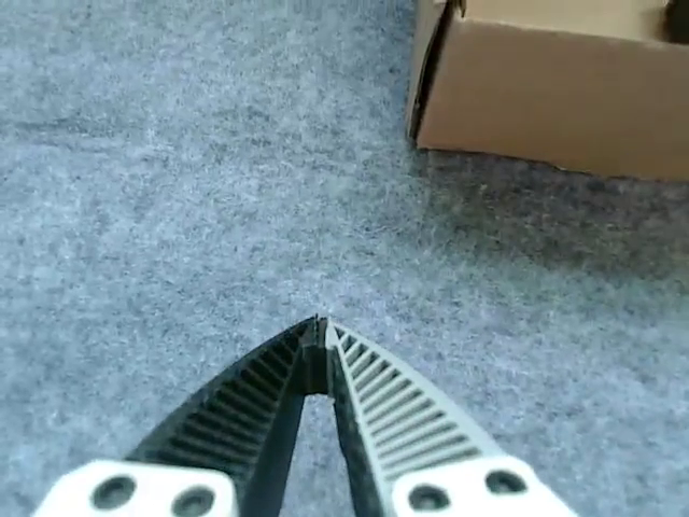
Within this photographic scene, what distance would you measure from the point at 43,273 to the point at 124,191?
3.6 cm

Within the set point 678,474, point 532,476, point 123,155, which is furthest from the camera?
point 123,155

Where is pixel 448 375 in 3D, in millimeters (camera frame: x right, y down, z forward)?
(31, 35, 146)

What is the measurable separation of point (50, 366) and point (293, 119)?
110 mm

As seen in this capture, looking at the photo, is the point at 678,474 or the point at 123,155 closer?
the point at 678,474

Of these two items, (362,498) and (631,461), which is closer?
(362,498)

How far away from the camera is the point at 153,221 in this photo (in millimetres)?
159

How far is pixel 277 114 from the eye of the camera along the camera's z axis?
17.0 cm

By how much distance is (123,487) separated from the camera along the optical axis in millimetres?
74

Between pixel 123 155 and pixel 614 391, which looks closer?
pixel 614 391

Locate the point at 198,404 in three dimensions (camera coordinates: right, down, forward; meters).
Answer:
(-0.028, 0.028, 0.094)

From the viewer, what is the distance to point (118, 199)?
6.35 inches

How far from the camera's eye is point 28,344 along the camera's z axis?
14.9 centimetres

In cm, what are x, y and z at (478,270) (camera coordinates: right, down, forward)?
(4.3, 0.4, 15.4)

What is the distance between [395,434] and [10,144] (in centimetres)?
16.4

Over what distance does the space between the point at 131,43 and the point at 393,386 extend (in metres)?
0.158

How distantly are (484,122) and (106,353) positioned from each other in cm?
13.2

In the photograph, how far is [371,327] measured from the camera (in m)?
0.150

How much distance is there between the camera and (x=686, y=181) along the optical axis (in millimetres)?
161

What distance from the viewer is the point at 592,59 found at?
0.107 metres

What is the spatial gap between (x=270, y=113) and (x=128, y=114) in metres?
0.050

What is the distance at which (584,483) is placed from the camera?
0.138m

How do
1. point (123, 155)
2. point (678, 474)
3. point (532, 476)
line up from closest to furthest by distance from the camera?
point (532, 476)
point (678, 474)
point (123, 155)
